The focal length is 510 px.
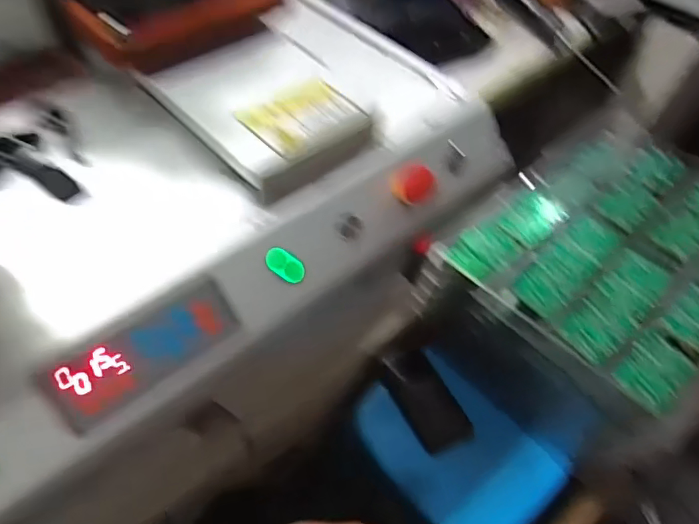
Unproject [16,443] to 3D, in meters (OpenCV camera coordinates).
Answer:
(-0.178, 0.097, 0.255)

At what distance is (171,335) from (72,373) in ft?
0.191

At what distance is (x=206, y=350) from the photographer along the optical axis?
1.030 feet

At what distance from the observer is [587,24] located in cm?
83.1

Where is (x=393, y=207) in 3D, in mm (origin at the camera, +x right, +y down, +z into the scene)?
(33, -41, 399)

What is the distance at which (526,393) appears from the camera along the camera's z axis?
69.1cm

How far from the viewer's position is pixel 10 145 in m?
0.358

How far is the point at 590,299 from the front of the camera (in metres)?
0.678

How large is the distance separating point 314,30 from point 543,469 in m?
0.627

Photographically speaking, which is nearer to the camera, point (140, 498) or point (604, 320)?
point (140, 498)

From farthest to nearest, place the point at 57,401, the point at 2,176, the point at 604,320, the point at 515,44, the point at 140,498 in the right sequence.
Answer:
the point at 515,44 → the point at 604,320 → the point at 140,498 → the point at 2,176 → the point at 57,401

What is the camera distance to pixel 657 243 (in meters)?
0.737

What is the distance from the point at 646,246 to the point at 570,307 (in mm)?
167

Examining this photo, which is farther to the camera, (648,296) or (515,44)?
(515,44)

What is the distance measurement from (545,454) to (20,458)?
65.2cm

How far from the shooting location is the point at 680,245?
733 mm

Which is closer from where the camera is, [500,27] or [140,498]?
[140,498]

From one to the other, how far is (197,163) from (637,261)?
0.605 meters

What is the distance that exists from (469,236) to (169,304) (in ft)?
1.637

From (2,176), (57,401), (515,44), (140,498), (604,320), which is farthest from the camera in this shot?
(515,44)

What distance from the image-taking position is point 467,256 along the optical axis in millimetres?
700

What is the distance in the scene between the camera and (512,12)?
2.652 feet

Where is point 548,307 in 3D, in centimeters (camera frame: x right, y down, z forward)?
(25.2, 6.1, 66.1)
